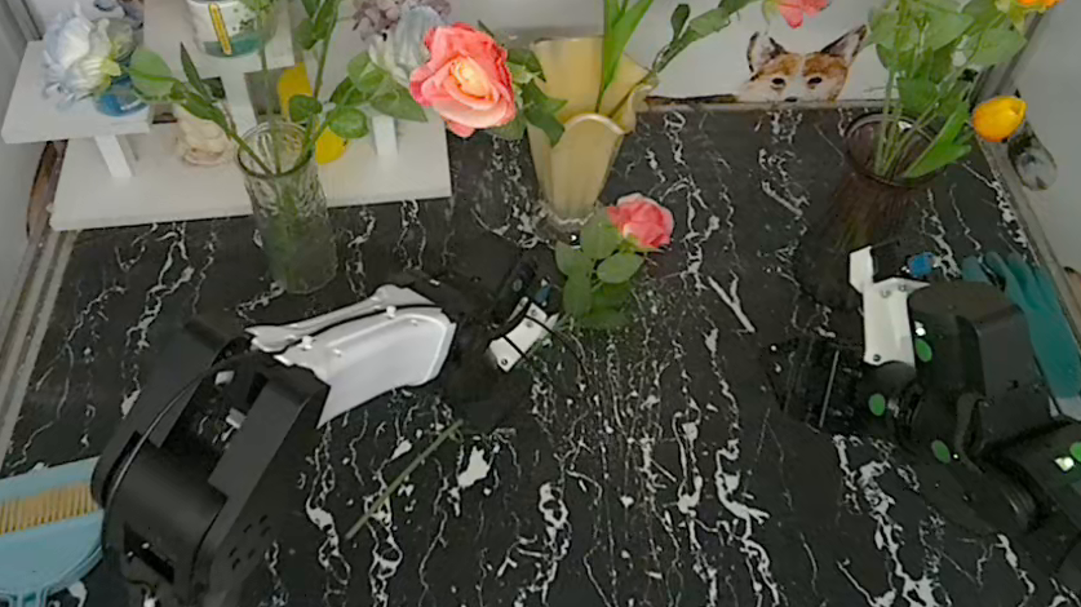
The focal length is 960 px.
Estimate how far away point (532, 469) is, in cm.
93.3
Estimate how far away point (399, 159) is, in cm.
117.4
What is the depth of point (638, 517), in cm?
90.3
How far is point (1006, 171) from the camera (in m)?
1.246
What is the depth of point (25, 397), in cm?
99.7
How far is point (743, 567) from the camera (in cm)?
87.1
